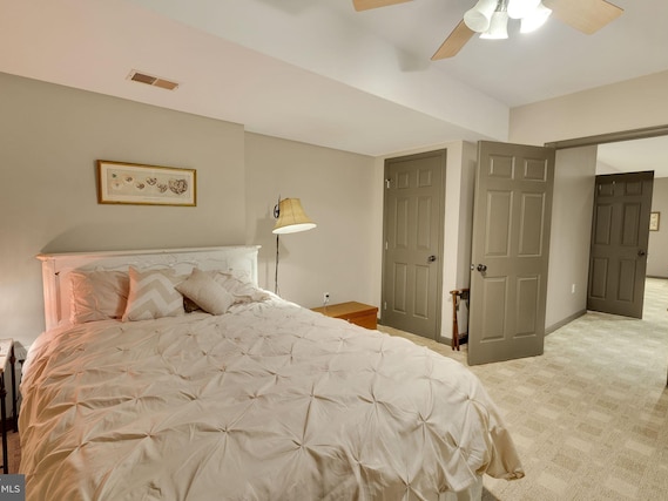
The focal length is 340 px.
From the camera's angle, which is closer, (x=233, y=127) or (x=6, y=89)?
(x=6, y=89)

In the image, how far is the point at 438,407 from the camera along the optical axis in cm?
131

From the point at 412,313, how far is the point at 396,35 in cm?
300

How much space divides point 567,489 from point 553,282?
10.3ft

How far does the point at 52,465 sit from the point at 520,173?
3.87 meters

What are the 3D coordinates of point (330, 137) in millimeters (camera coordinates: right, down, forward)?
(-44, -1184, 3566)

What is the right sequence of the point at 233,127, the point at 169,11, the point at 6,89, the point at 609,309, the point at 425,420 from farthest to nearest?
the point at 609,309 → the point at 233,127 → the point at 6,89 → the point at 169,11 → the point at 425,420

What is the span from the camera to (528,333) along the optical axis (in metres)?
3.62

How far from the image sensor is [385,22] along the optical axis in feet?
7.18

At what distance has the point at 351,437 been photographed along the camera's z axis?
106cm

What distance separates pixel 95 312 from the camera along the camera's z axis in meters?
2.11

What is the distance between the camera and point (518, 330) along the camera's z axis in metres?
3.55

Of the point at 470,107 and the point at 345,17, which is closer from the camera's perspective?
the point at 345,17

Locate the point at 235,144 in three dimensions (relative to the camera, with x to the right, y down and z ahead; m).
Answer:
(-0.92, -0.98, 3.12)

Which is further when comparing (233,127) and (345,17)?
(233,127)

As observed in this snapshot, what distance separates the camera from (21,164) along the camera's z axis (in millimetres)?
2123

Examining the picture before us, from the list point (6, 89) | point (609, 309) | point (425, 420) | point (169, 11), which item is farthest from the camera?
point (609, 309)

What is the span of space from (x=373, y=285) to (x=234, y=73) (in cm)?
326

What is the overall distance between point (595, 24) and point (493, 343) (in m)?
2.64

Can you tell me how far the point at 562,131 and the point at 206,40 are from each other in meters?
3.36

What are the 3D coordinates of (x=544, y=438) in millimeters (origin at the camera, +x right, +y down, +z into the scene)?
(1330, 1193, 2219)

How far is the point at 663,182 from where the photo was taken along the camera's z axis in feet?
27.8

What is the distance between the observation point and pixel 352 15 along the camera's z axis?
2128 millimetres
